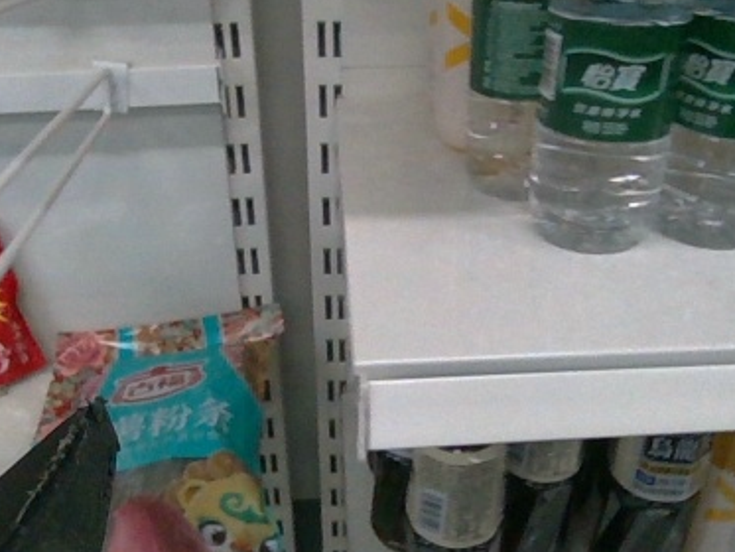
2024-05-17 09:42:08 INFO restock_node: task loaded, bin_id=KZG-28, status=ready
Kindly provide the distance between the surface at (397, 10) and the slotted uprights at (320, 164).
13.8 cm
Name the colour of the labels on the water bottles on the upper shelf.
Green with white lettering
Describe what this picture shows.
White store shelving holds green-labelled water bottles above a row of dark bottles, with a teal food packet to the left and a dark gripper tip at the lower left edge.
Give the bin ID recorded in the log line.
KZG-28
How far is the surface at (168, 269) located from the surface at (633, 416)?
46.0 cm
